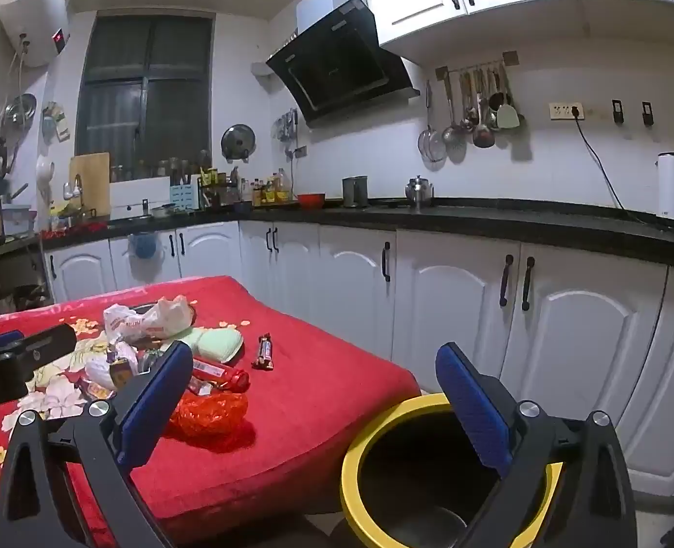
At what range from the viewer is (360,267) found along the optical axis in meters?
1.053

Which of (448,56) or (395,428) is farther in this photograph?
(448,56)

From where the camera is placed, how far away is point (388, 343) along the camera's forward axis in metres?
1.015

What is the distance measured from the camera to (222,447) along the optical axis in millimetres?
244

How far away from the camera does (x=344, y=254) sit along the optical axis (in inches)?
43.61

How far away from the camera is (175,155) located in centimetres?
198.1

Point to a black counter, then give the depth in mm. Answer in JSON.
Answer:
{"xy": [512, 223], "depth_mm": 597}

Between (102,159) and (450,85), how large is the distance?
226.2cm

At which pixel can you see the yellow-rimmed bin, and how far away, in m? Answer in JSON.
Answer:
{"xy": [353, 474], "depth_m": 0.275}

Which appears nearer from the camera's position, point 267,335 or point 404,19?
point 267,335

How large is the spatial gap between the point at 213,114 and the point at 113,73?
1048mm

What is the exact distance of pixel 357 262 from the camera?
1.057m

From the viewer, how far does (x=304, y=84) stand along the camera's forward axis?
1.619m

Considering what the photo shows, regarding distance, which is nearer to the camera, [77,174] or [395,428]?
[395,428]

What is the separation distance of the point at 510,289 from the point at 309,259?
33.54 inches

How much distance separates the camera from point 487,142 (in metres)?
1.087

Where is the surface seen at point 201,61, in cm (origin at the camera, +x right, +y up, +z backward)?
(-116.0, 186.5, -192.8)

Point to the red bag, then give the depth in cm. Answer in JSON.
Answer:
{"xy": [208, 418], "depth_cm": 23.7}

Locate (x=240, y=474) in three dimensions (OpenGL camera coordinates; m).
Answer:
(-0.085, -0.188, -0.221)

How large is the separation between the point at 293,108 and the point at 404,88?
3.858 feet
